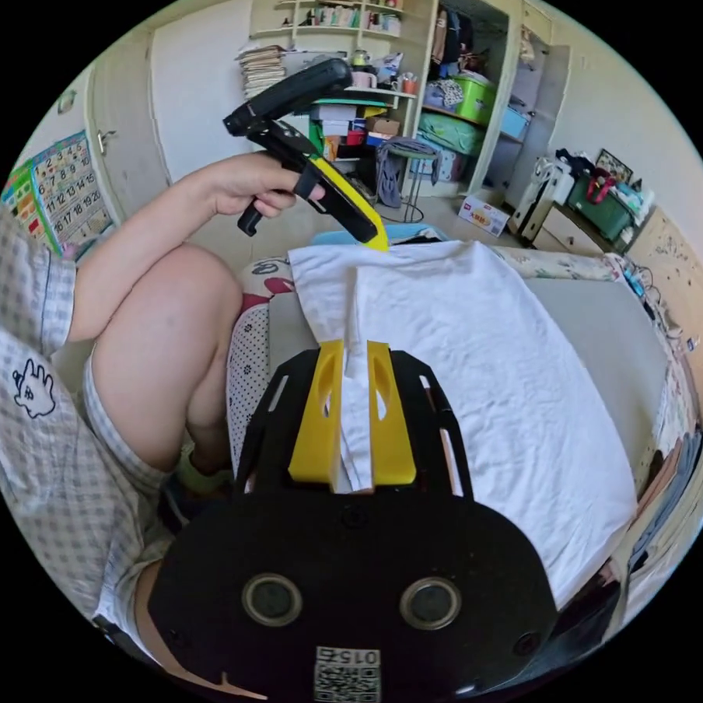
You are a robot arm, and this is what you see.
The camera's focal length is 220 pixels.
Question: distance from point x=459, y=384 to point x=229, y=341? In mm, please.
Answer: Best guess: 406 millimeters.

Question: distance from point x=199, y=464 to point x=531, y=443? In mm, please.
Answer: Best guess: 853 millimeters.

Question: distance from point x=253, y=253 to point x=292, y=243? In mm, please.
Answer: Best guess: 355 millimeters.

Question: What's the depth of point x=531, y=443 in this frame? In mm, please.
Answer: Roughly 253 millimeters.

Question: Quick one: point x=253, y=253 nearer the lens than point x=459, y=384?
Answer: nope

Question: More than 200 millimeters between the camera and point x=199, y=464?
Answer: yep

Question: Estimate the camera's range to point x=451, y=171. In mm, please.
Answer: Its depth is about 2271 millimeters.

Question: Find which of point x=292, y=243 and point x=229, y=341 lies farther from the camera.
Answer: Point x=292, y=243 is farther.

